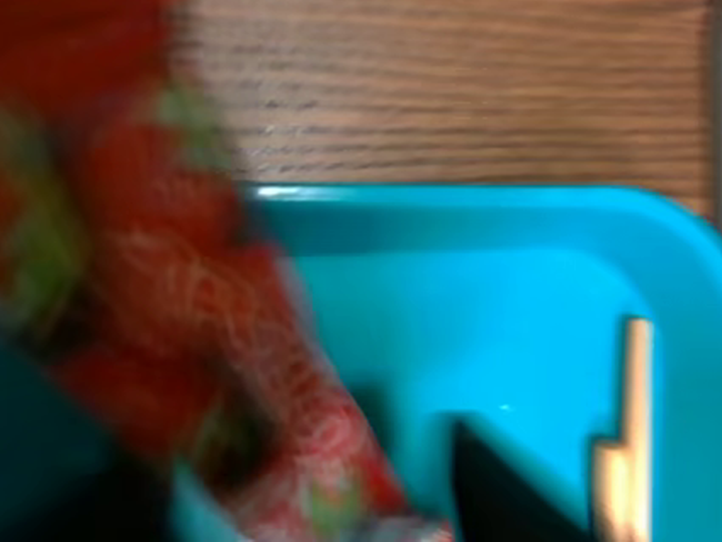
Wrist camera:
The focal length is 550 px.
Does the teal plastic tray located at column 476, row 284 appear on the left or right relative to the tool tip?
Easy: right.
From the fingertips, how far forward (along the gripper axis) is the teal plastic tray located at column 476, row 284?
It's 3.7 centimetres.
